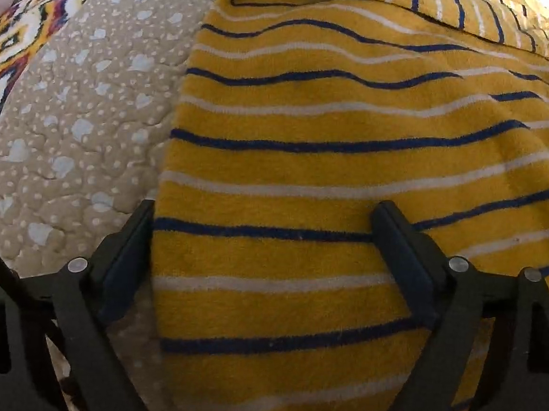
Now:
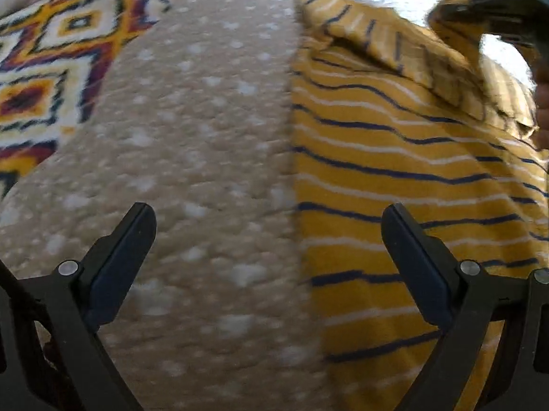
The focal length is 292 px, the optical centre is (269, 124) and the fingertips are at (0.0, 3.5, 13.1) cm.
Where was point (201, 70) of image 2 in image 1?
[97, 55]
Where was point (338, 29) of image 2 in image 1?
out of view
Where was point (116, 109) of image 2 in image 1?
[7, 124]
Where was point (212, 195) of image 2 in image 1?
[68, 212]
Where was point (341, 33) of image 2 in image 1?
out of view
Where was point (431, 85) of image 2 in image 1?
[412, 3]
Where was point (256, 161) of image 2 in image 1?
[128, 160]
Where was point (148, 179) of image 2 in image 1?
[9, 199]
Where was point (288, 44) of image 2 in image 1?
out of view
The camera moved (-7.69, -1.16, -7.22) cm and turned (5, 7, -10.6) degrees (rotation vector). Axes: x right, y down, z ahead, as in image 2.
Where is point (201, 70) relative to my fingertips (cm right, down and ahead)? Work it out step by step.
Same point in image 1: (97, 55)
Lens distortion: too large to triangulate
Estimated depth ≈ 23.9 cm
Right of the camera ≈ -5.7 cm
Down from the camera ≈ -4.6 cm
From the fingertips = (right, down, depth) − fingertips = (-5.7, -4.6, 23.9) − (0.0, 3.5, 13.1) = (-5.7, -8.1, 10.8) cm
Would closing now pinch that exact spot? no
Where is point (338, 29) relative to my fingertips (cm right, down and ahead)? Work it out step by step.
Same point in image 1: out of view, so can't triangulate
Estimated depth ≈ 29.4 cm
Right of the camera ≈ 7.4 cm
Down from the camera ≈ -10.2 cm
From the fingertips = (right, down, depth) − fingertips = (7.4, -10.2, 29.4) − (0.0, 3.5, 13.1) = (7.4, -13.7, 16.3) cm
Would closing now pinch that exact spot? no
